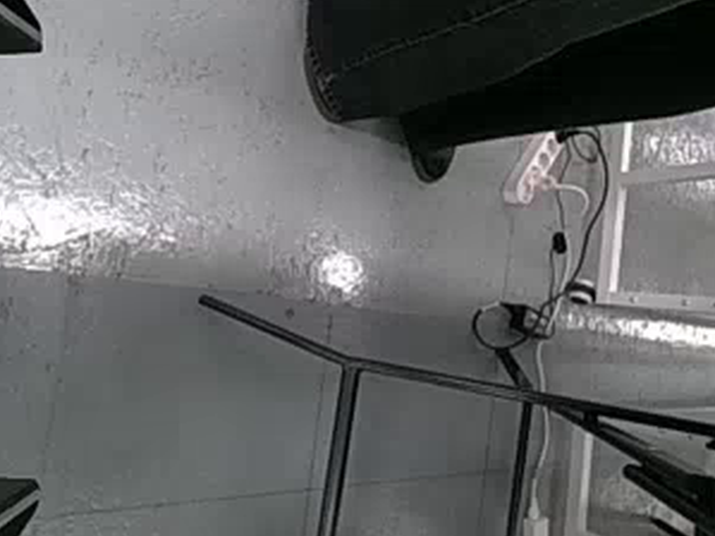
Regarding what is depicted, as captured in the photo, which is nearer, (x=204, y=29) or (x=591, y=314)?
(x=204, y=29)

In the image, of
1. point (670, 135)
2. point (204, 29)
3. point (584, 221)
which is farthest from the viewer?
point (670, 135)

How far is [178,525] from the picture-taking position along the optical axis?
69.9 cm

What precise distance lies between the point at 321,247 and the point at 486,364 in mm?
462

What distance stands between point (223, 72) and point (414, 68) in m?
0.270

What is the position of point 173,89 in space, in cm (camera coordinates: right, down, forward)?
(-25.2, -24.4, 68.3)

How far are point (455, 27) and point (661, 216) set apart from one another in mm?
1155

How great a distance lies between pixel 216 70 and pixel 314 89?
16.4 centimetres

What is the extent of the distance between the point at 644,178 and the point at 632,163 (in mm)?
288

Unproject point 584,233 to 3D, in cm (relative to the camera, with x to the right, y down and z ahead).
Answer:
(52.7, -8.1, 127.0)

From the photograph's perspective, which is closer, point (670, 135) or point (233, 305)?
point (233, 305)

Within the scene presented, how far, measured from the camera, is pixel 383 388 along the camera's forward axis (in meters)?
0.918

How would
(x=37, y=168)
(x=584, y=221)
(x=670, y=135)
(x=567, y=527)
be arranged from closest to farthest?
(x=37, y=168) < (x=567, y=527) < (x=584, y=221) < (x=670, y=135)

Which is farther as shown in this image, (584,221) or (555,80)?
(584,221)

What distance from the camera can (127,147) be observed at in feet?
2.134

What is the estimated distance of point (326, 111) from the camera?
0.823 metres

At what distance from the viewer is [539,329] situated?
3.796 ft

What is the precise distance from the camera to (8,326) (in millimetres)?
572

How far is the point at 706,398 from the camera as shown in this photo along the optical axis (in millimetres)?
1687

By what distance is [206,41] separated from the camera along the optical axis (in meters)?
0.710

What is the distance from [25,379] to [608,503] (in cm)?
139.9

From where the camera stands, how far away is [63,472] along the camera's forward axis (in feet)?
1.995

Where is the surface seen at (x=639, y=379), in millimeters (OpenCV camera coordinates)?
(740, 295, 1445)
